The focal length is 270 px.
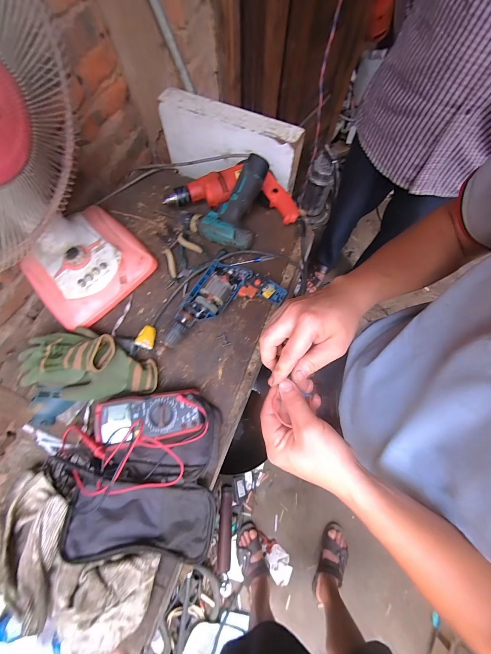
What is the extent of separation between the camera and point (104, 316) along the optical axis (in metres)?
0.579

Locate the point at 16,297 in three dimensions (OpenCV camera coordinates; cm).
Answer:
(-56.5, -7.4, 66.3)

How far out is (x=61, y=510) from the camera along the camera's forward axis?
437mm

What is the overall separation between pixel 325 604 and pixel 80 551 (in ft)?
3.260

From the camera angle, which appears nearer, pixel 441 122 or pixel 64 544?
pixel 64 544

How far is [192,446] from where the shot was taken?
0.500m

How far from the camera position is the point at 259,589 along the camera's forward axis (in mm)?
953

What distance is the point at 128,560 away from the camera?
432 mm

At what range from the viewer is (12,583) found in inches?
16.33

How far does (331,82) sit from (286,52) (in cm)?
42.0

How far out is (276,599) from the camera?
3.579ft

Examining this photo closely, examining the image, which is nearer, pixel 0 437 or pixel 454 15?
pixel 454 15

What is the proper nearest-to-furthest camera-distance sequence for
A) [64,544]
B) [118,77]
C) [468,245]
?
[468,245]
[64,544]
[118,77]

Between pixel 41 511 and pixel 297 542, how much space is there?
3.687 feet

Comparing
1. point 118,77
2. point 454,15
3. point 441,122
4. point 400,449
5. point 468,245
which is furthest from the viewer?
point 118,77

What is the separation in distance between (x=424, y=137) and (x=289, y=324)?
61.7 centimetres

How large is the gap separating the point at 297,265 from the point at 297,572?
4.138 ft

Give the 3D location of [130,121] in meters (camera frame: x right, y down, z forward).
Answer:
(-0.346, -0.619, 0.807)

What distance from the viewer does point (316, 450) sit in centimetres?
27.0

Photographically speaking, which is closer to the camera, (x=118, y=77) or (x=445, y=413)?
(x=445, y=413)

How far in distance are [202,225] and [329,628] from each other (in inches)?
51.40

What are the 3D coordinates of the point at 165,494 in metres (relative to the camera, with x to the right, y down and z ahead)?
(-0.138, 0.289, 0.465)

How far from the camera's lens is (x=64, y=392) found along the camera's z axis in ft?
1.648
